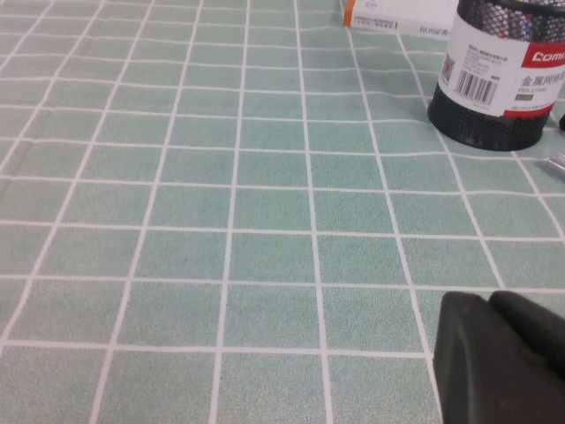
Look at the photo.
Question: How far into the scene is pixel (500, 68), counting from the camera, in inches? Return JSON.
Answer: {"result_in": 14}

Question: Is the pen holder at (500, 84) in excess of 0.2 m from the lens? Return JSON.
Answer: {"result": true}

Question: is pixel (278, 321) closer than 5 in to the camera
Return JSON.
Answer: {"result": false}

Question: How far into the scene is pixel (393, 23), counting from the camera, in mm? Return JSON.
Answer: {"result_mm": 540}

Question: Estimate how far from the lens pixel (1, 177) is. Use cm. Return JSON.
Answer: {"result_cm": 36}

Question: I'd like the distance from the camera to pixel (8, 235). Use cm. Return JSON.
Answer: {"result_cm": 32}

